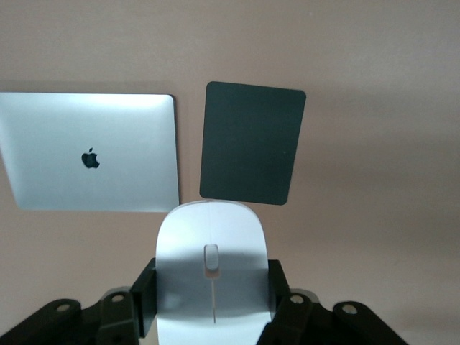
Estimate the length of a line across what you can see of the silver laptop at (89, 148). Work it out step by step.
Actual span ≈ 21.2 cm
Opposite edges: (88, 210), (90, 94)
Span in the image = √((90 - 88)² + (210 - 94)²) = 116 px
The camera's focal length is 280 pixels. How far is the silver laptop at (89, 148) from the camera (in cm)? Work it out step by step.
Depth = focal length · actual span / span in the image = 280 · 21.2 / 116 = 51.2 cm
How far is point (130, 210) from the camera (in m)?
0.521
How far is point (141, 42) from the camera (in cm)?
42.7
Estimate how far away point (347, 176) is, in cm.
50.8
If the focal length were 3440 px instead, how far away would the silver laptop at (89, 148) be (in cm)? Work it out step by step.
Depth = focal length · actual span / span in the image = 3440 · 21.2 / 116 = 628.7 cm
